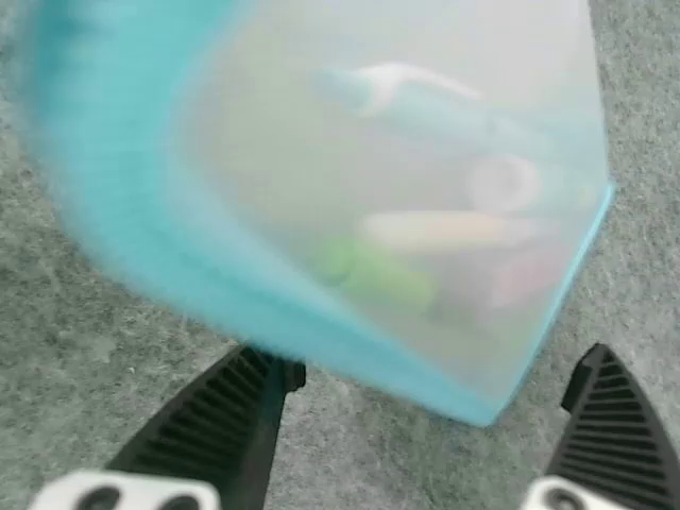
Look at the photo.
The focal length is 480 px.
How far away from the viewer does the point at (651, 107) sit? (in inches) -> 10.1 inches.
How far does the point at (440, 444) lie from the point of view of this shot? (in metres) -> 0.203 metres, roughly.
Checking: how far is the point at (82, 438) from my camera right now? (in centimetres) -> Roughly 17.4 centimetres from the viewpoint.
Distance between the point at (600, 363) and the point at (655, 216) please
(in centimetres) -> The distance is about 17.3 centimetres.
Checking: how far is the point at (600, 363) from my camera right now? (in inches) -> I'd estimate 4.4 inches.
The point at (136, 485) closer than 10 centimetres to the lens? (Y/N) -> Y.
